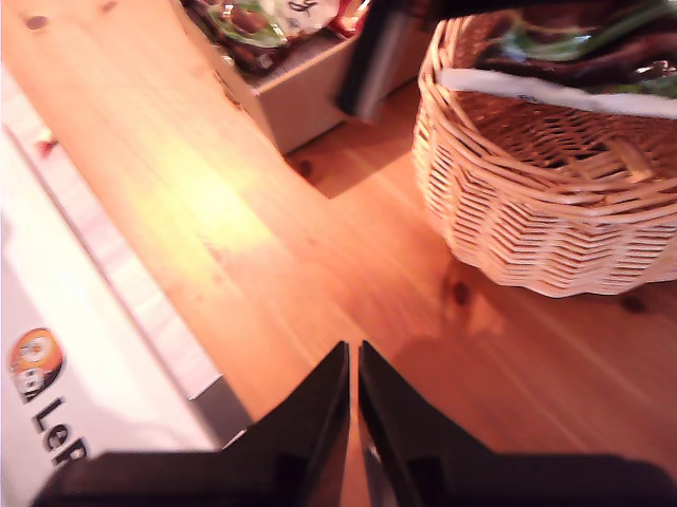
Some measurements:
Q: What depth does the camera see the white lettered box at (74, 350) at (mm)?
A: 324 mm
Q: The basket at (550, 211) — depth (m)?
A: 0.20 m
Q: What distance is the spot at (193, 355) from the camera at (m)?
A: 0.32 m
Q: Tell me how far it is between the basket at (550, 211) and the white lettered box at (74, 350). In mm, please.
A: 306 mm
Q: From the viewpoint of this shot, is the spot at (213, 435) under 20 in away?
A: Yes
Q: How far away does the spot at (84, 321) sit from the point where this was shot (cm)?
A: 34 cm
